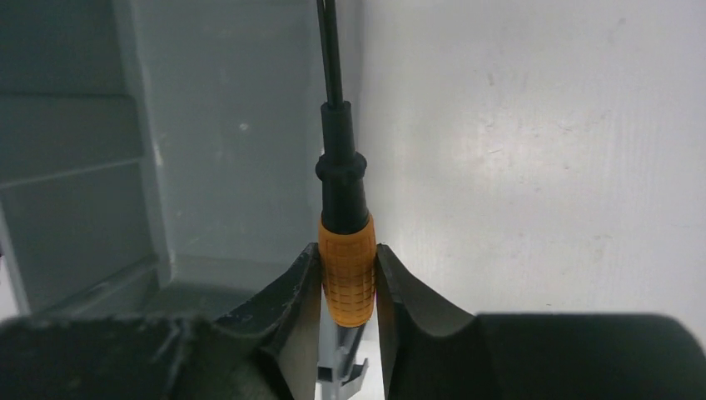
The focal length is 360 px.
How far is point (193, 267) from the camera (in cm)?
46.2
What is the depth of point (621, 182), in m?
0.333
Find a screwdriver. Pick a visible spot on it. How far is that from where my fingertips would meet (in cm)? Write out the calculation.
Where the fingertips would meet: pixel (350, 246), depth: about 14.9 cm
Screwdriver: pixel (346, 228), depth: about 12.4 cm
Forward = object depth - fingertip depth = 12.4 - 14.9 = -2.5 cm
Right of the fingertips: about -0.1 cm
Down from the fingertips: about -0.9 cm
Straight-line distance = sqrt(forward^2 + right^2 + down^2) = sqrt((-2.5)^2 + (-0.1)^2 + (-0.9)^2) = 2.7 cm
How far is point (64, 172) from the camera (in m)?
0.330
